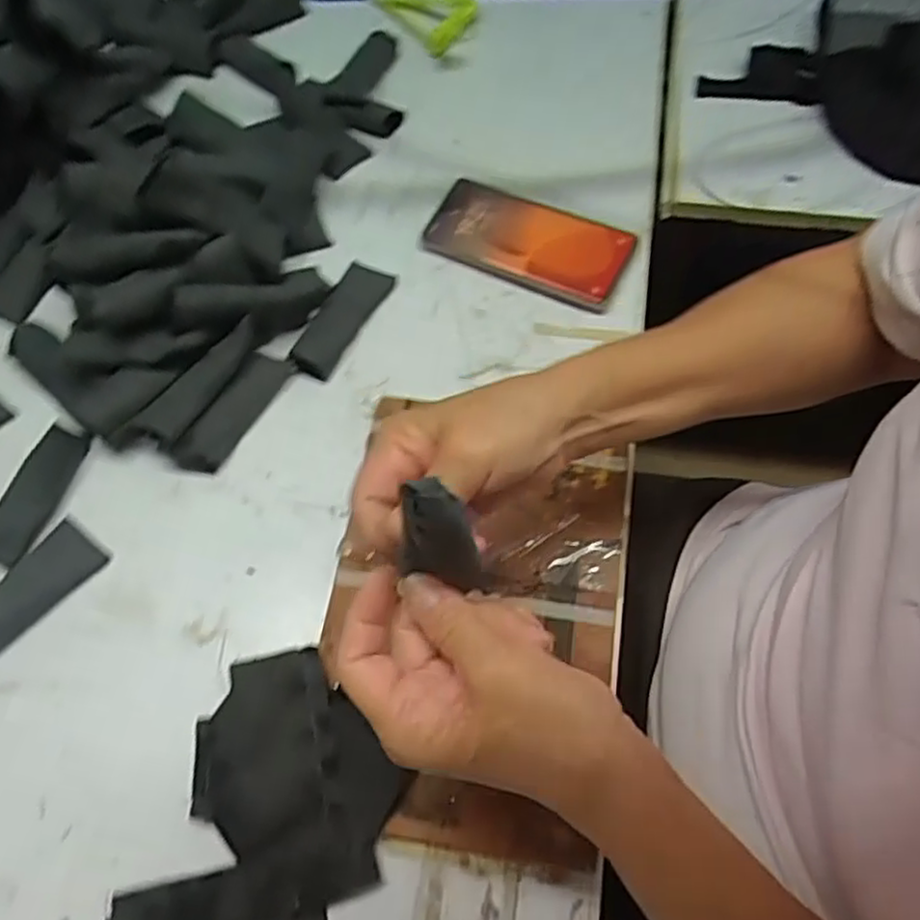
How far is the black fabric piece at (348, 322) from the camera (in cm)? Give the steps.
Opposite edges: (377, 270), (303, 373)
Real size across the line of sight ≈ 9.5 cm
Size in the image = √((377 − 303)² + (373 − 270)²) = 127 px
Focal length ≈ 720 px
Depth = focal length × real size / size in the image = 720 × 9.5 / 127 = 53.9 cm
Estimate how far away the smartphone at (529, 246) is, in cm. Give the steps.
Opposite edges: (433, 213), (621, 275)
Real size across the line of sight ≈ 15.4 cm
Size in the image = √((621 − 433)² + (275 − 213)²) = 198 px
Depth = focal length × real size / size in the image = 720 × 15.4 / 198 = 56.0 cm
